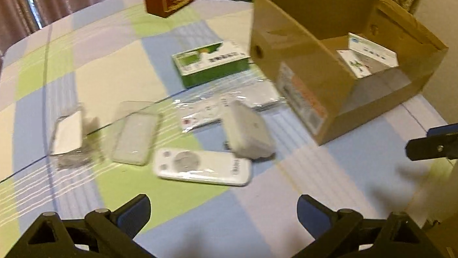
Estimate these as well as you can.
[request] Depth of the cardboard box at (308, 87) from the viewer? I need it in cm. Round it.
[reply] Roughly 29 centimetres from the viewpoint.
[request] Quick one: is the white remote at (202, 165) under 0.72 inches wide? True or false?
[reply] False.
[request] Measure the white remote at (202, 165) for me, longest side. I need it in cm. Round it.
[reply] Roughly 12 centimetres.
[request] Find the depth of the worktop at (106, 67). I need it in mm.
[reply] About 393 millimetres from the camera.
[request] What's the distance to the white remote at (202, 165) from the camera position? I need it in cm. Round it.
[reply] 28 centimetres, roughly.
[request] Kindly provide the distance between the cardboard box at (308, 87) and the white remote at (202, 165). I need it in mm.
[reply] About 164 millimetres.
